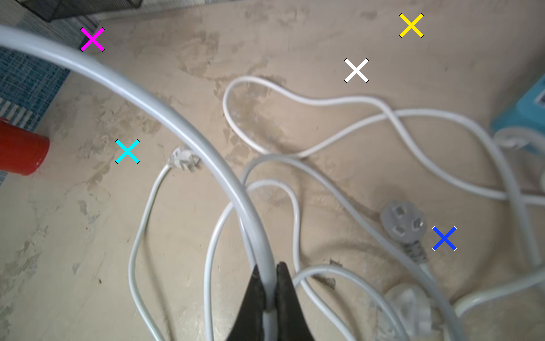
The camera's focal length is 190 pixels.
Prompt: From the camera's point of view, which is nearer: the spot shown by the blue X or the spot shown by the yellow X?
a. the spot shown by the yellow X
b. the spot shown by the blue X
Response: b

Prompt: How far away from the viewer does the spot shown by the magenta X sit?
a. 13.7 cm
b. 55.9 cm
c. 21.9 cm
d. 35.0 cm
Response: b

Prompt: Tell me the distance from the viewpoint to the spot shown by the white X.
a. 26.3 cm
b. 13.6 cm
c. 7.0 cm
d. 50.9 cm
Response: a

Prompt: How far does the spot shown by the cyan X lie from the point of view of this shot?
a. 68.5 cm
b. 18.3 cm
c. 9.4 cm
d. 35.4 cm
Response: d

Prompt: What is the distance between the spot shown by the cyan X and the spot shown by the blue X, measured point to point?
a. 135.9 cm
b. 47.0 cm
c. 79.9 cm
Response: b

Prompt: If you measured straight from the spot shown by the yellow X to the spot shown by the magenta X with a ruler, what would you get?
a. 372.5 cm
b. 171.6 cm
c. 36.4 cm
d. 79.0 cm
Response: d

